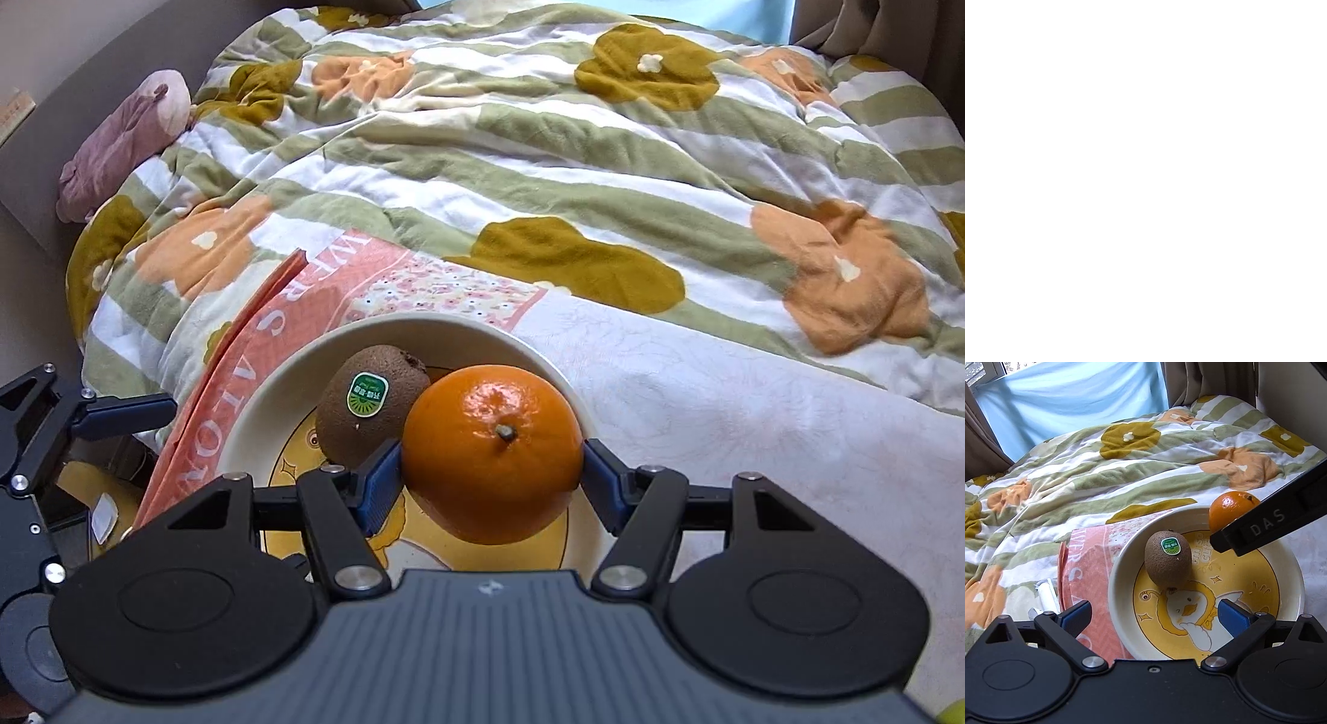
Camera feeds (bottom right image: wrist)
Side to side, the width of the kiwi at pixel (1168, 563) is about 48 millimetres.
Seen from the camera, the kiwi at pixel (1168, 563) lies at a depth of 201 millimetres.
